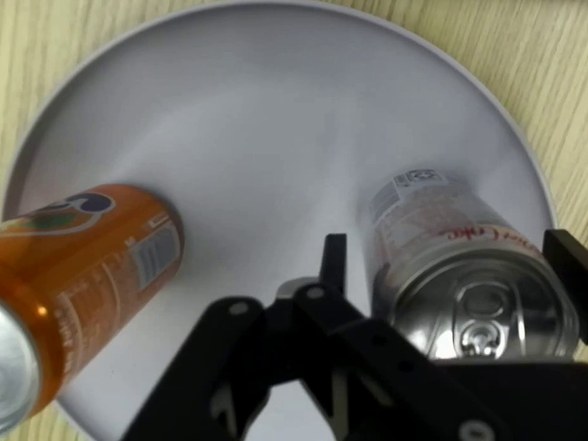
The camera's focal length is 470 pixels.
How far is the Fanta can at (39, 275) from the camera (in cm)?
16.0
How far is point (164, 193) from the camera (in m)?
0.221
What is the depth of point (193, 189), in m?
0.221
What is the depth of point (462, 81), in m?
0.199
